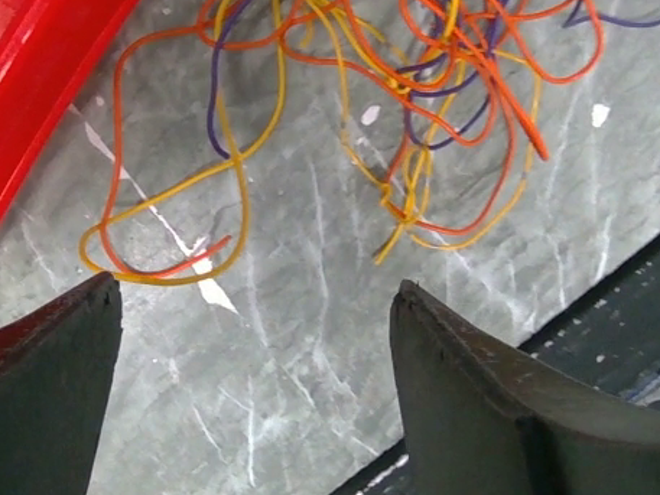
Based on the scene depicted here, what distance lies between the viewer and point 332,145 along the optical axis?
0.23m

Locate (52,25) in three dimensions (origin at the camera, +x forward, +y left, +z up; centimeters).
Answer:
(14.8, 6.9, 5.6)

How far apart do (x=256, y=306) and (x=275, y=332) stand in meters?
0.01

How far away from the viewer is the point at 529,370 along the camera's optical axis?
95 millimetres

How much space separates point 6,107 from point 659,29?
10.09 inches

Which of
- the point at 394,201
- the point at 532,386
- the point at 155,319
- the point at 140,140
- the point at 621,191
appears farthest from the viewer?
the point at 621,191

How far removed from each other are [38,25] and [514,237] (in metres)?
0.20

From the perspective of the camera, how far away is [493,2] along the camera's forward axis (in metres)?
0.23

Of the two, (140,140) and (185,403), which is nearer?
(140,140)

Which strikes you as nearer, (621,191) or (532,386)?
(532,386)

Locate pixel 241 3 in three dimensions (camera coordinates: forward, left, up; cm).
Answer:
(18.9, 2.8, 7.6)

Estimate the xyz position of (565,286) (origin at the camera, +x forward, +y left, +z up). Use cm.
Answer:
(29.5, -10.7, -1.7)

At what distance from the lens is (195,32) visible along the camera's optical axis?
0.20m

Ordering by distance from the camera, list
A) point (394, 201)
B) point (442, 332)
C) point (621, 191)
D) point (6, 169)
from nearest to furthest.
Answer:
1. point (442, 332)
2. point (6, 169)
3. point (394, 201)
4. point (621, 191)

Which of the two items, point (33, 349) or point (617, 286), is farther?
point (617, 286)

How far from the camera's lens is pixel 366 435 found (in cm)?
28.1

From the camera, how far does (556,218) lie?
0.920 ft

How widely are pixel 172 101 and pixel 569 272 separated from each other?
19.4 centimetres

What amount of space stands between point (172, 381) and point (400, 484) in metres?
0.12

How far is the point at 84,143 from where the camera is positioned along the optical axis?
0.653ft

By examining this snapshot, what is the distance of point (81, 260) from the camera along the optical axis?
0.692ft

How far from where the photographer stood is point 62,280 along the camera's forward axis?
8.31 inches

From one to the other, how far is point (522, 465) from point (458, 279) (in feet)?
0.67
